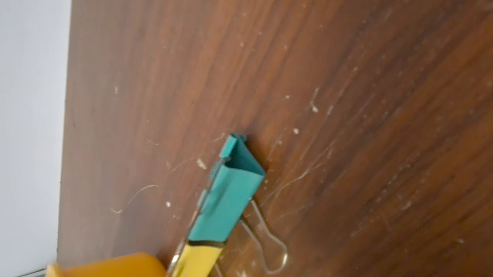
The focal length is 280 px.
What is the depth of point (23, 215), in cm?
59.7
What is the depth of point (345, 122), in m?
0.104
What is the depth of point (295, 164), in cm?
12.3
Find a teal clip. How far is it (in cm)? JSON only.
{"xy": [236, 175], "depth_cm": 13.1}
